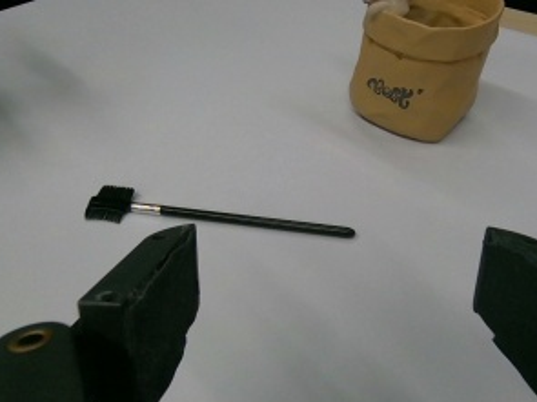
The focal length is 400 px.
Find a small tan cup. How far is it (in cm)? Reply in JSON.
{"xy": [423, 48], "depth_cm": 21.6}
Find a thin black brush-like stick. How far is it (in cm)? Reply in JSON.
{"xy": [111, 204], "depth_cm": 23.7}
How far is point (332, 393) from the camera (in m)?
0.162
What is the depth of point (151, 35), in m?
0.401
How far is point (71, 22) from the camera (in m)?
0.440
